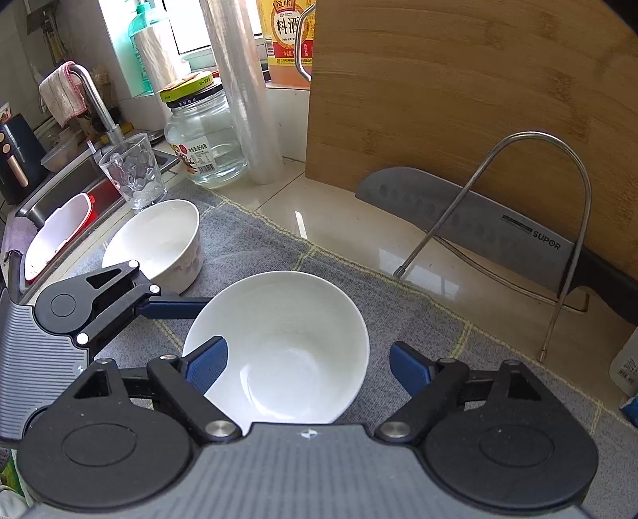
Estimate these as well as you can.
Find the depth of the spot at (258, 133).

318 millimetres

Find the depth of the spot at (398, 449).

47 millimetres

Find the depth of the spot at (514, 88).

125 millimetres

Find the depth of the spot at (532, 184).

143 millimetres

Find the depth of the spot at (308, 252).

275 millimetres

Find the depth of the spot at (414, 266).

249 millimetres

